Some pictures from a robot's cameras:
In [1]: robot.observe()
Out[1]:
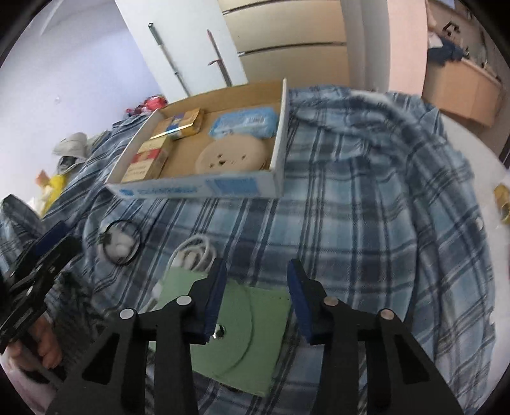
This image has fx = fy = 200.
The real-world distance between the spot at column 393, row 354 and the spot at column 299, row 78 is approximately 101.9 cm.
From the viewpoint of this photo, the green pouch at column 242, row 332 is 10.0 cm away.
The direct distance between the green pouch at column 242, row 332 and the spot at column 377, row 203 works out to 14.6 cm.
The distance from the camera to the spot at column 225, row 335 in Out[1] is 10.0 cm.
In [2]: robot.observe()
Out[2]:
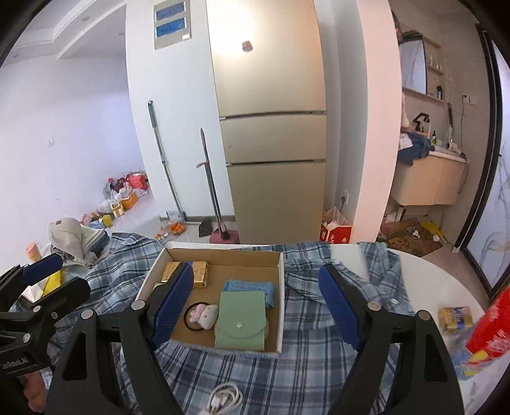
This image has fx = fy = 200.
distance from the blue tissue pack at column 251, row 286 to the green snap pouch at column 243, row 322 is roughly 6.7 cm
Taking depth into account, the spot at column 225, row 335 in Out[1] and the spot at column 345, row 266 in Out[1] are 9.6 cm apart.
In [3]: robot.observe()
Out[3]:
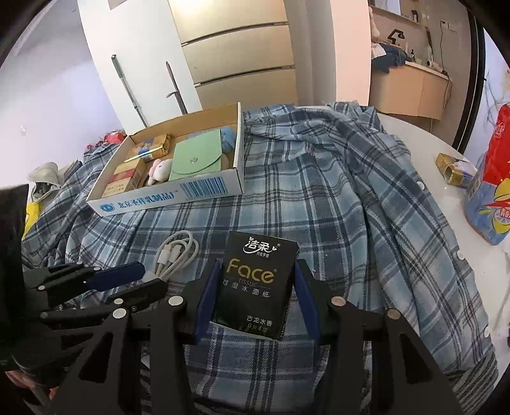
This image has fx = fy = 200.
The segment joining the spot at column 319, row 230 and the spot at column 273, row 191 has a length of 6.6 cm.
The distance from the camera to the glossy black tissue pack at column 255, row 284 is 10.8 cm.
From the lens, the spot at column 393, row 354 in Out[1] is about 4.1 cm away.
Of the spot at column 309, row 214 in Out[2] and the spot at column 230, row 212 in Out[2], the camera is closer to the spot at column 309, row 214 in Out[2].
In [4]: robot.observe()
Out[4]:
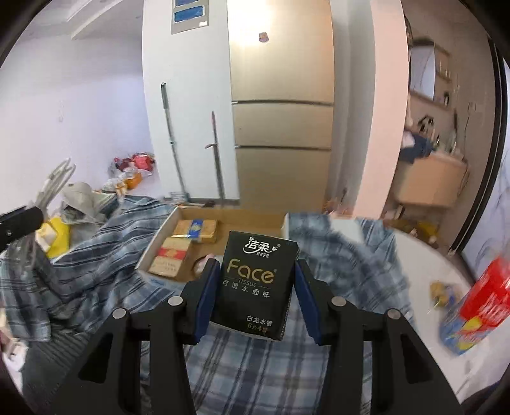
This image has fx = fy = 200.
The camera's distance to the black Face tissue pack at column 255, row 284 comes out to 10.8 cm.
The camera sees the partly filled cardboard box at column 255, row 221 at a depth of 39.9 cm.
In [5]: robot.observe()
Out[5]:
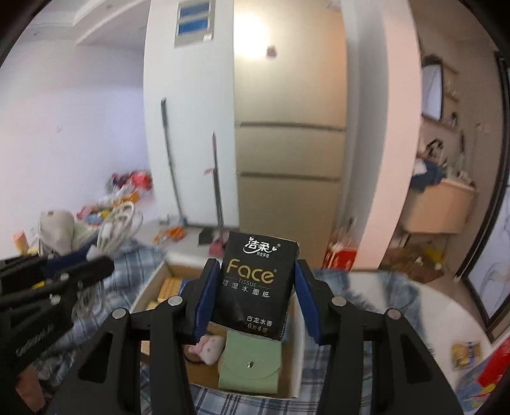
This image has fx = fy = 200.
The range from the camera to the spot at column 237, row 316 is 9.9 cm.
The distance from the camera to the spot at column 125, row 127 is 232.1 cm.
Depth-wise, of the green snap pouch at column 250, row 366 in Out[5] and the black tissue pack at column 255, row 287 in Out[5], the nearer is the black tissue pack.
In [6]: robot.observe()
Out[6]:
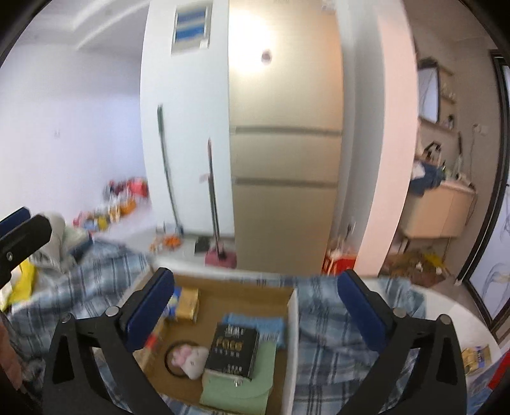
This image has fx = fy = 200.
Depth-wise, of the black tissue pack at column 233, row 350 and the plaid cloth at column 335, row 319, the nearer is the black tissue pack.
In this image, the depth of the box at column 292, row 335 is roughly 20.1 cm.
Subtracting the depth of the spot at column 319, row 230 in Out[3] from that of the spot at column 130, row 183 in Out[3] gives 7.5 cm.
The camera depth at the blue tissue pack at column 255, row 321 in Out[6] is 23.1 cm.
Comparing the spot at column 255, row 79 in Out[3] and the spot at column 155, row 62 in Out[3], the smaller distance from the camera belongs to the spot at column 255, row 79 in Out[3].
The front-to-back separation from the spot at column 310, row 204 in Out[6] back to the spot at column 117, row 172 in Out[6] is 150.1 cm.
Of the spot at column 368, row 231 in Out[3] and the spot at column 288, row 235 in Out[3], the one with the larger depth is the spot at column 288, row 235 in Out[3].
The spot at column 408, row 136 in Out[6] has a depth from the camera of 74.4 cm.
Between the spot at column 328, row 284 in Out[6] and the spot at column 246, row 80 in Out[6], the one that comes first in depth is the spot at column 328, row 284 in Out[6].
